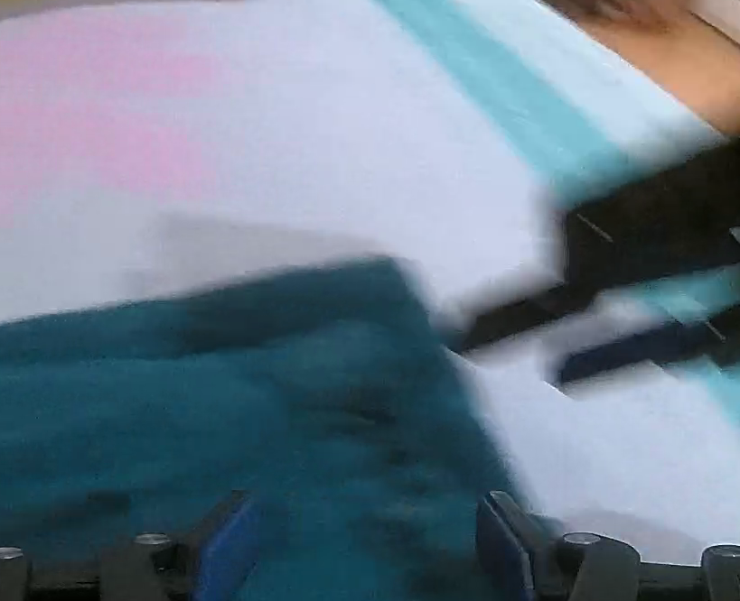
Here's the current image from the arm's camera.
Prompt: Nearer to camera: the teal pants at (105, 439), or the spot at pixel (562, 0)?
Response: the teal pants at (105, 439)

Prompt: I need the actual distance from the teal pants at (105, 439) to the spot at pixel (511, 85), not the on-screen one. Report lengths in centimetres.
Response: 42.0cm

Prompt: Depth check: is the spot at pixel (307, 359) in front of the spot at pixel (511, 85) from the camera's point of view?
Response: yes

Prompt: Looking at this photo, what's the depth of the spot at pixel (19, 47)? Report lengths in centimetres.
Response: 42.9cm

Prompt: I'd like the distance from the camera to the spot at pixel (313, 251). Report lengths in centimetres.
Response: 31.9cm

